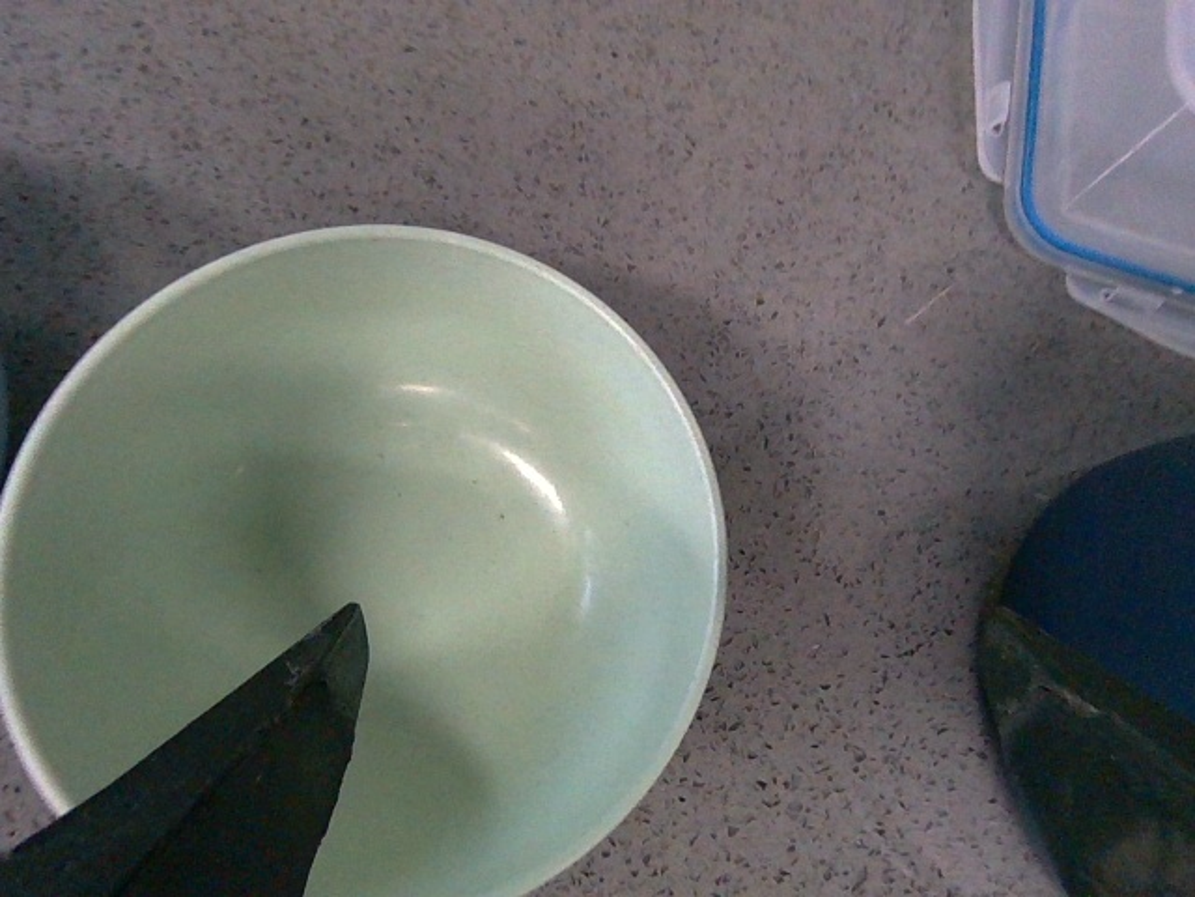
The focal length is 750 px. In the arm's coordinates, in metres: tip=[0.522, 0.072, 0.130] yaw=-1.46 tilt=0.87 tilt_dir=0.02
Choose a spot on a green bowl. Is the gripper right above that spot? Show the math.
Green bowl: pixel (400, 421)
Spot straight below the gripper: (589, 665)
Error right in the image ≈ -0.049 m
Error up in the image ≈ 0.059 m
Image right, in the arm's axes = (cos(yaw), sin(yaw)) = (cos(-1.46), sin(-1.46)) = (0.111, -0.994)
Image up, in the arm's axes = (-sin(yaw), cos(yaw)) = (0.994, 0.111)
Move = error right * image right + error up * image up = -0.049 * (0.111, -0.994) + 0.059 * (0.994, 0.111) = (0.053, 0.055) m
Target = tip + move = (0.522, 0.072) + (0.053, 0.055) = (0.575, 0.127) m
Length of the move = sqrt(0.053^2 + 0.055^2) = 0.076 m
Lined up (within 0.02 m)? 0.076 >= 0.02, so no
